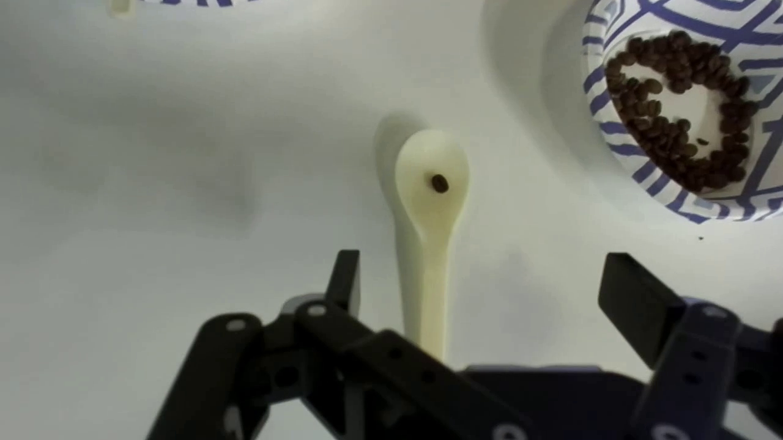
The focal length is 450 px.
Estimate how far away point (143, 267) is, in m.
0.18
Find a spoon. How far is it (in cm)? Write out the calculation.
Pixel: (435, 230)
Opposite edges: (414, 116), (447, 323)
Span in the image = √((447 − 414)² + (323 − 116)²) = 210 px
Physical span ≈ 10.2 cm
Distance = focal length × physical span / span in the image = 450 × 10.2 / 210 = 21.9 cm
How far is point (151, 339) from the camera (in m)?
0.18
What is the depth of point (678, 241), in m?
0.24
